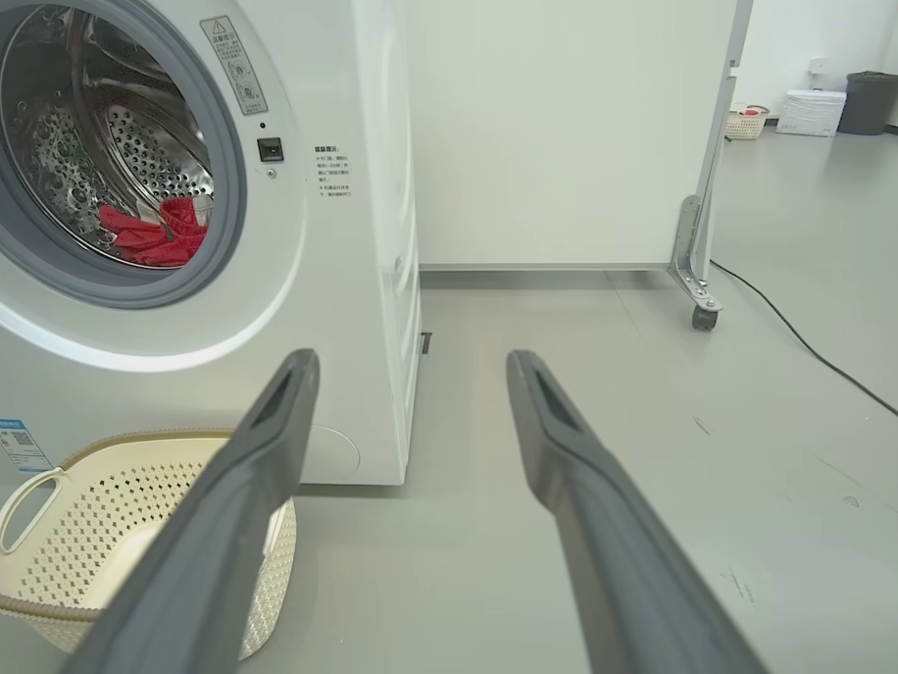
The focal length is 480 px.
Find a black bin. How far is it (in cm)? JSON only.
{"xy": [875, 99], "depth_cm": 216.4}
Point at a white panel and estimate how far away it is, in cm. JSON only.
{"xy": [551, 116], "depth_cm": 92.3}
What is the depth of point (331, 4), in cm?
36.2
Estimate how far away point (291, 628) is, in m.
0.527
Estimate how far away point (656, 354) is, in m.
0.927
